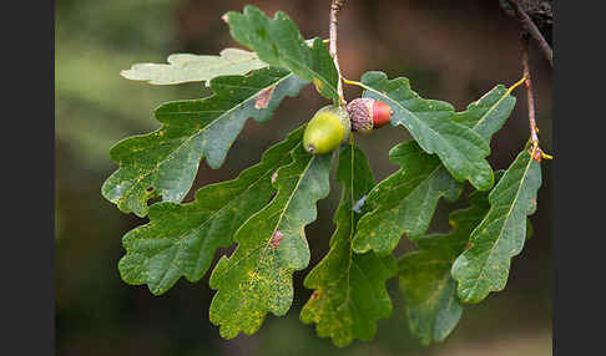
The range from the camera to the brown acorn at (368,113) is 37 cm.
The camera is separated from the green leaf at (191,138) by 38 cm.
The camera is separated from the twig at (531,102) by 40 cm.
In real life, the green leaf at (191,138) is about 9 cm long.
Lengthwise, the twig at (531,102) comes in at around 6 cm.
